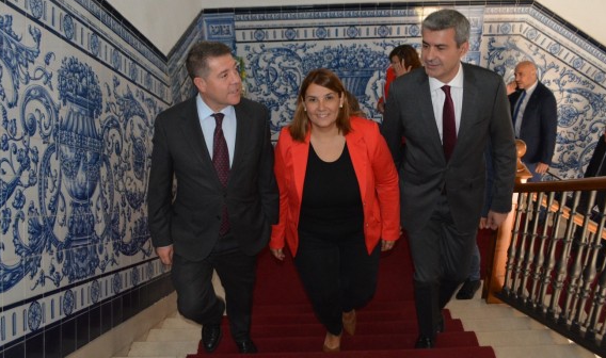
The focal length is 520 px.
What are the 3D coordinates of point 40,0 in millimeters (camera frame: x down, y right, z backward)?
(-740, -1090, -2173)

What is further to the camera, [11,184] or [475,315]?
[475,315]

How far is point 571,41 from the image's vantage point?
18.1 feet

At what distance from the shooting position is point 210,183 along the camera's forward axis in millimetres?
2409

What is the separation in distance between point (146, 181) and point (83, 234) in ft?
3.27

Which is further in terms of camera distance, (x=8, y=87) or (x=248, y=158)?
(x=248, y=158)

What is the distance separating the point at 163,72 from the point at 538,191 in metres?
2.76

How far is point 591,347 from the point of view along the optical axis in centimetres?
250

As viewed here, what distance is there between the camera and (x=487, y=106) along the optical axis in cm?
242

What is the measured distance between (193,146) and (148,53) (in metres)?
1.56

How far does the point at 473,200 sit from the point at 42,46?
204cm

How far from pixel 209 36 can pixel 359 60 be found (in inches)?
63.0

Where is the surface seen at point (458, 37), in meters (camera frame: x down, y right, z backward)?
(-0.64, 0.70, -2.37)

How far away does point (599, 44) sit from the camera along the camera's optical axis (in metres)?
5.48

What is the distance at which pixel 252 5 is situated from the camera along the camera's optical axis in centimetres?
553

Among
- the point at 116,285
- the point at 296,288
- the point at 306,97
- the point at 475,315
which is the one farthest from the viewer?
the point at 296,288

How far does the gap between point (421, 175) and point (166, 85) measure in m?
2.35

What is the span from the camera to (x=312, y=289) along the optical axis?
2606 mm

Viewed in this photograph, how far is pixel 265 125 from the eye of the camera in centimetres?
254

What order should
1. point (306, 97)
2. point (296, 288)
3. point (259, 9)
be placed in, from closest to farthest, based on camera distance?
point (306, 97) < point (296, 288) < point (259, 9)

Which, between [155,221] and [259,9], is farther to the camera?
[259,9]

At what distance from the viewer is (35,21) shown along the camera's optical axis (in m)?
2.13

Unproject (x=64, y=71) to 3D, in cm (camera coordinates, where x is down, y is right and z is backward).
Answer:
(-48, -107, -235)
